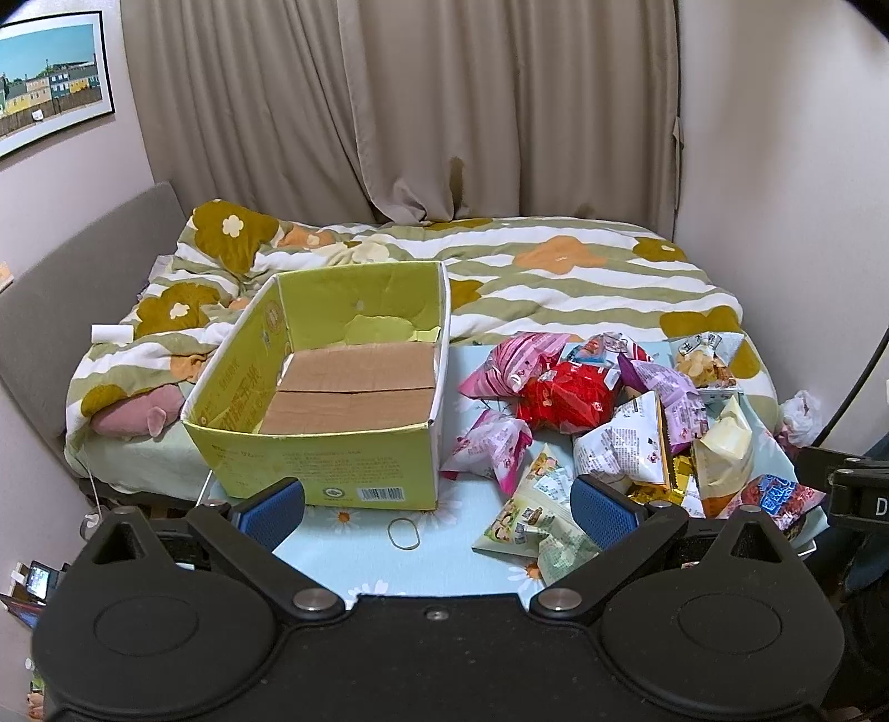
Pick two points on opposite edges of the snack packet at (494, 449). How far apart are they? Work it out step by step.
Real size ≈ 6.7 cm
Opposite edges: (459, 437), (521, 459)
Size in the image = √((521 - 459)² + (459 - 437)²) = 66 px
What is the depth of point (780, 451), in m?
0.339
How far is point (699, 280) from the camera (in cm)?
101.7
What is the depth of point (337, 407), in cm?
50.6
